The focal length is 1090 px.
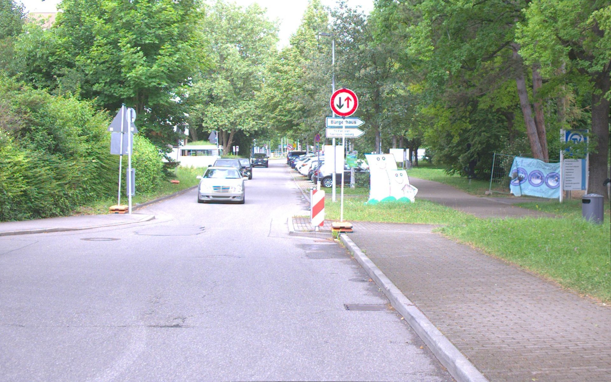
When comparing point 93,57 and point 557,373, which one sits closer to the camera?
point 557,373

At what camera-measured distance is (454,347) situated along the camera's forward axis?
8678 millimetres

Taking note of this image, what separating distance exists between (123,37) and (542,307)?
35.4 meters

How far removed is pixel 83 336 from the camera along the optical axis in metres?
9.75

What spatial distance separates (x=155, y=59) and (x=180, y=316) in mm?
33492

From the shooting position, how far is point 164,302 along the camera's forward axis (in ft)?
39.8

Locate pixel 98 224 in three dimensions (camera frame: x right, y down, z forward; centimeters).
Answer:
(-480, 87, 2558)

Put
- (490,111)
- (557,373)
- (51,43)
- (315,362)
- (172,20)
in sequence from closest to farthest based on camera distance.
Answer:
(557,373), (315,362), (172,20), (51,43), (490,111)

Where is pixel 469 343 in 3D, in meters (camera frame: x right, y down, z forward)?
(1.35, 1.26, 8.87)

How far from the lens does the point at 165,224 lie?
26.9 m

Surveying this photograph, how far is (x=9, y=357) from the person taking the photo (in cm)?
860

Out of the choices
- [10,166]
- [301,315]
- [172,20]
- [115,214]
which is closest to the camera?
[301,315]

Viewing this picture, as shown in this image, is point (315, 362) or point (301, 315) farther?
point (301, 315)

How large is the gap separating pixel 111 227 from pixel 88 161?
17.3 feet

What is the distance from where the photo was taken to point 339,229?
24481mm

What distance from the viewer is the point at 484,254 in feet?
55.6

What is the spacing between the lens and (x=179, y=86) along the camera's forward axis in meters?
44.8

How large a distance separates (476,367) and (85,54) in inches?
1573

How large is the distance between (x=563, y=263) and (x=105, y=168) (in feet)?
64.8

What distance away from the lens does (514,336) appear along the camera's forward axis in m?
9.15

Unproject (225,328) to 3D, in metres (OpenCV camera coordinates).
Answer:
(-0.74, 1.33, 10.37)

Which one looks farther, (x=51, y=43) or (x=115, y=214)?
(x=51, y=43)

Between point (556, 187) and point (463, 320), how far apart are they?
41815 mm
